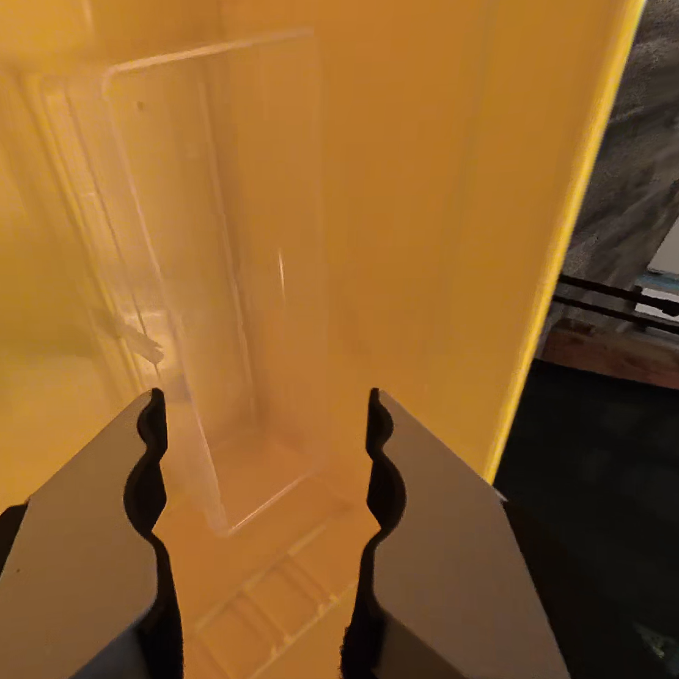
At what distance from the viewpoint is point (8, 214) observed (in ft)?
0.403

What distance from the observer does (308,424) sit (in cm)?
19.8

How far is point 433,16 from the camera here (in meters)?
0.119

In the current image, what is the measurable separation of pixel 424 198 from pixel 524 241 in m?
0.026

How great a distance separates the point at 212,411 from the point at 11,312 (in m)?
0.084

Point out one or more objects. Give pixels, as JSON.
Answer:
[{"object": "clear plastic drawer", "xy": [194, 260]}]

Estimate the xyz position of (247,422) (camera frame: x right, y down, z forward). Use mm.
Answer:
(-42, 39, 209)

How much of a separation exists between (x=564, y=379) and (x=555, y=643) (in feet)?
1.899

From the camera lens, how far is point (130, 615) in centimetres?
6.0

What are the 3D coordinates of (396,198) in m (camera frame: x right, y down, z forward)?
(0.012, -0.033, 0.139)

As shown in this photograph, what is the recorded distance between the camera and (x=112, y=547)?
0.072 m

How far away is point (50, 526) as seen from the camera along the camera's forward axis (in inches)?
2.94

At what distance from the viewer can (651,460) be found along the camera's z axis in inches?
23.98

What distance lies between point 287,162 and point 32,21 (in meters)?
0.068

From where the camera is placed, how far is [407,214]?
0.139 metres
